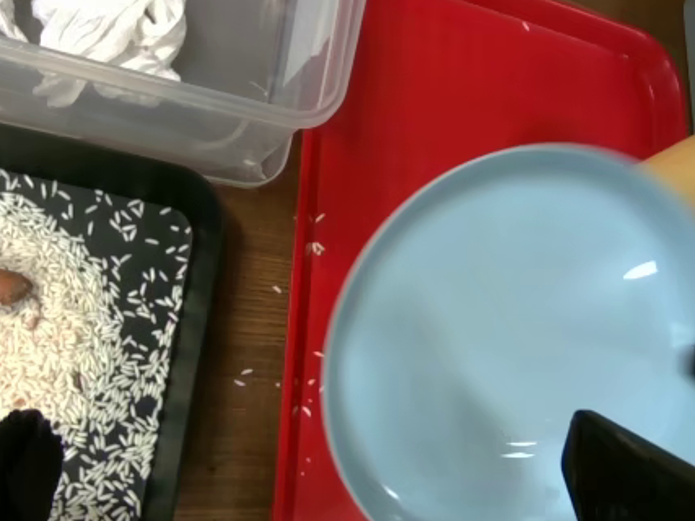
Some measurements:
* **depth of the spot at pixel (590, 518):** 9 centimeters
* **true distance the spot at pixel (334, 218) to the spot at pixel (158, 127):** 12 centimeters
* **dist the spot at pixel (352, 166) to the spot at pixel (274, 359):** 12 centimeters
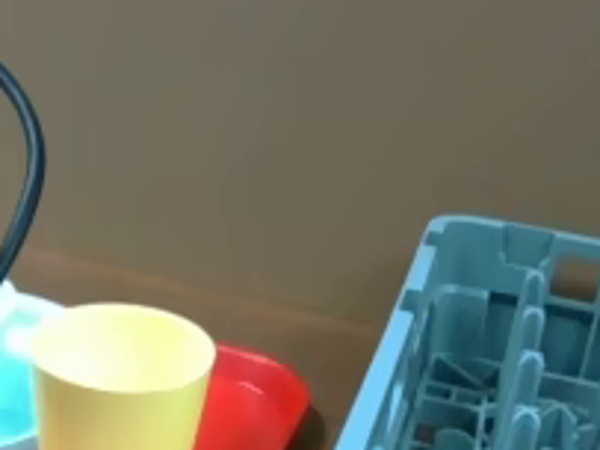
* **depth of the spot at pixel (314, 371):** 58 centimeters
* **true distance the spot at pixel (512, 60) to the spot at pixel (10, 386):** 34 centimeters
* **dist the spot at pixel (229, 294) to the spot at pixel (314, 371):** 12 centimeters
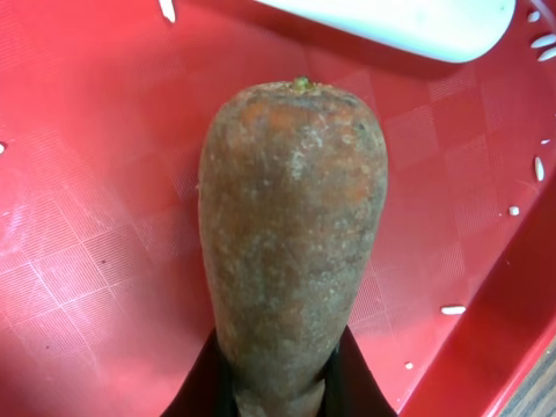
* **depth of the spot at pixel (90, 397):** 10 centimeters
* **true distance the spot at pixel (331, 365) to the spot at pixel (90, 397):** 7 centimeters
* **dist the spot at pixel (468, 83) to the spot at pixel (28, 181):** 10 centimeters
